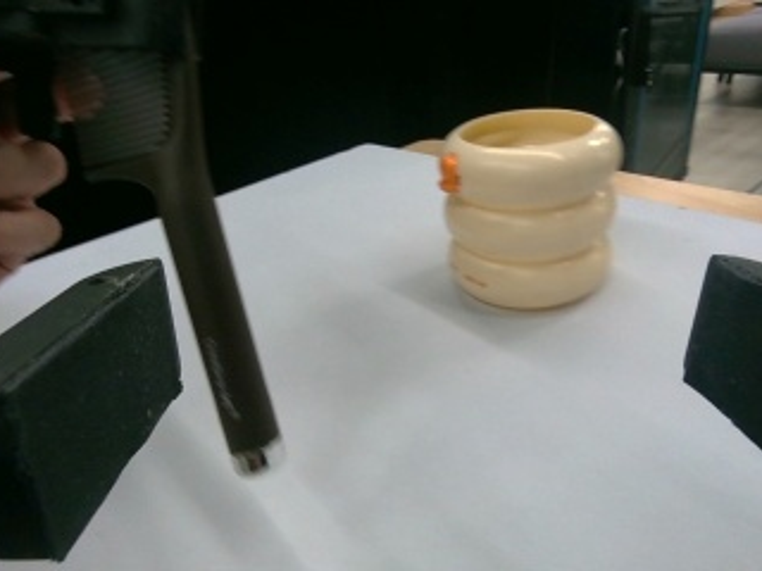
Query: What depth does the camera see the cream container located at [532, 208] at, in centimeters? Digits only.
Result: 27.6
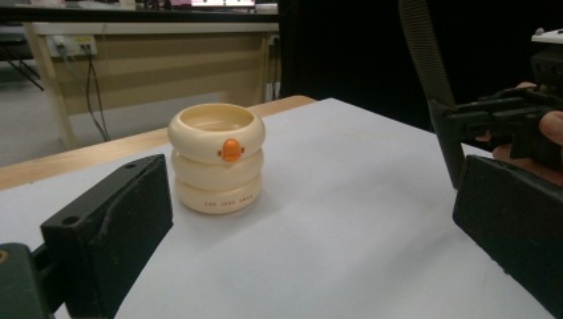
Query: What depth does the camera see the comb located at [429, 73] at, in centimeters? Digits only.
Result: 25.1
